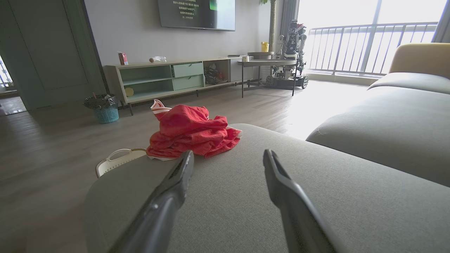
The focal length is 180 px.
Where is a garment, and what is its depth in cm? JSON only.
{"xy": [200, 134], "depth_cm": 38.2}
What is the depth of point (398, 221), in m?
0.219
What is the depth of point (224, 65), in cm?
261.0
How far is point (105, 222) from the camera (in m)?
0.274
